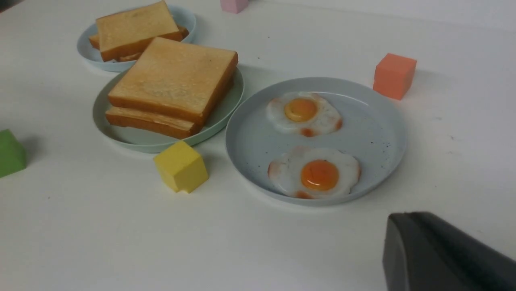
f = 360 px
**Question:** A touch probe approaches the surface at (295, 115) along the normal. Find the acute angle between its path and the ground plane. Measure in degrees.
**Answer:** 76°

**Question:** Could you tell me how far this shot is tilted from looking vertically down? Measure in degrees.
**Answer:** 45°

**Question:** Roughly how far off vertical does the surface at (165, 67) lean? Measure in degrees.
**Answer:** 82°

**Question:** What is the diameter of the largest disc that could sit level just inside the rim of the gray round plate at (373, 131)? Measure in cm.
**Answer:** 17.9 cm

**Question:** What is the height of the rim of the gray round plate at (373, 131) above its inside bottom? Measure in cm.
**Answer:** 1.6 cm

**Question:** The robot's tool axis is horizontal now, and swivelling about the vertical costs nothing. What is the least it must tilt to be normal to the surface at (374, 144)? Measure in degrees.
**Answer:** 90°

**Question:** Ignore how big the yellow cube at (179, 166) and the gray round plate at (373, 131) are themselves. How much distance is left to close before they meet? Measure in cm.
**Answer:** 2.8 cm

